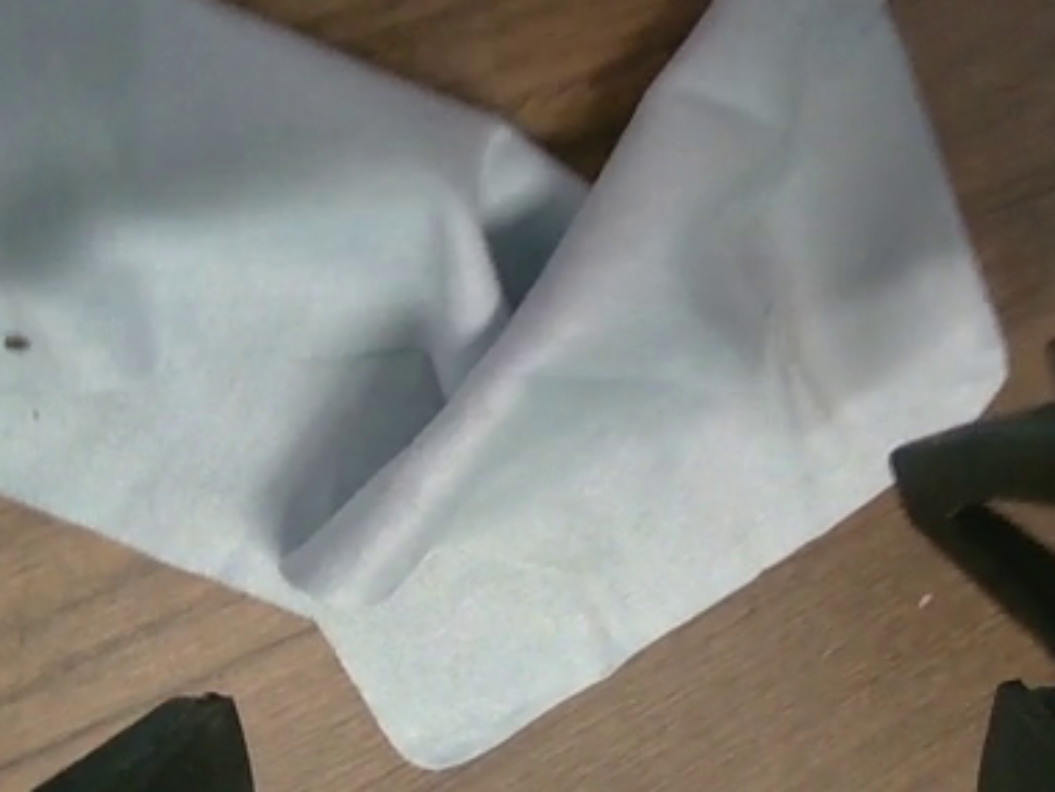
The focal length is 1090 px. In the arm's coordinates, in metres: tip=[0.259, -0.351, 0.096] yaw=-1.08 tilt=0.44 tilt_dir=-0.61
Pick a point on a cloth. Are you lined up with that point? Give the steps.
Cloth: at (73, 234)
Spot straight below the gripper: (430, 493)
Error right in the picture ≈ -0.043 m
Error up in the picture ≈ 0.038 m
Picture right, in the arm's axes = (cos(yaw), sin(yaw)) = (cos(-1.08), sin(-1.08)) = (0.471, -0.882)
Picture up, in the arm's axes = (-sin(yaw), cos(yaw)) = (0.882, 0.471)
Move = error right × picture right + error up × picture up = -0.043 × (0.471, -0.882) + 0.038 × (0.882, 0.471) = (0.013, 0.056) m
Goal = tip + move = (0.259, -0.351) + (0.013, 0.056) = (0.272, -0.295) m
Length of the move = √(0.013² + 0.056²) = 0.057 m
Lined up (within 0.02 m)? 0.057 ≥ 0.02, so no
